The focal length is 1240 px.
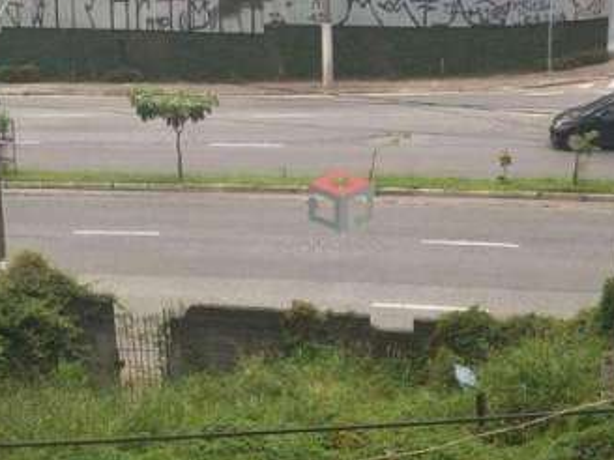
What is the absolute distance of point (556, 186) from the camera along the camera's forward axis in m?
22.7

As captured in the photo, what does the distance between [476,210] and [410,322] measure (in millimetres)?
5567

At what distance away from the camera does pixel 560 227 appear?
21.1 metres

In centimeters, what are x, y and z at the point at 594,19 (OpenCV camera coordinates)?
(846, -620, 3628)

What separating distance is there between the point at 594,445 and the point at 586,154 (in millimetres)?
13631

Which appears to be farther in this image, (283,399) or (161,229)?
(161,229)

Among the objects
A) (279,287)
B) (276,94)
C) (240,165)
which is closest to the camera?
(279,287)

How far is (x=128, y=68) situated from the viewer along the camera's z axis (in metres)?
37.2

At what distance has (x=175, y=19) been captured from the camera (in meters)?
36.7

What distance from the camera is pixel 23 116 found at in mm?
32276

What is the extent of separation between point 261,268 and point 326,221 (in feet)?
8.79

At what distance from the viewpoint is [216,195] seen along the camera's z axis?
23857 mm

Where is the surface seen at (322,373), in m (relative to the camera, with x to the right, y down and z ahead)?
(0.18, 1.59, 13.82)

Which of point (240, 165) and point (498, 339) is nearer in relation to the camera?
point (498, 339)

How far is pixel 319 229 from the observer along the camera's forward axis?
21.6m

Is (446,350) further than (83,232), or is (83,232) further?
(83,232)

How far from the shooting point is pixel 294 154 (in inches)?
1058

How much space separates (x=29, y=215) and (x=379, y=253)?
271 inches

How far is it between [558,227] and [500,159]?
3.28 metres

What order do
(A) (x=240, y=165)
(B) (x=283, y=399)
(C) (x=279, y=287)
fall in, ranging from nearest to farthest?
(B) (x=283, y=399) → (C) (x=279, y=287) → (A) (x=240, y=165)

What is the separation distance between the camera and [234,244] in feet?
68.6

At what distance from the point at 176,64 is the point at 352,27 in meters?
5.42

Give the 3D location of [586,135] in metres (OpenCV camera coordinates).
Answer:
(5.65, -1.91, 24.91)
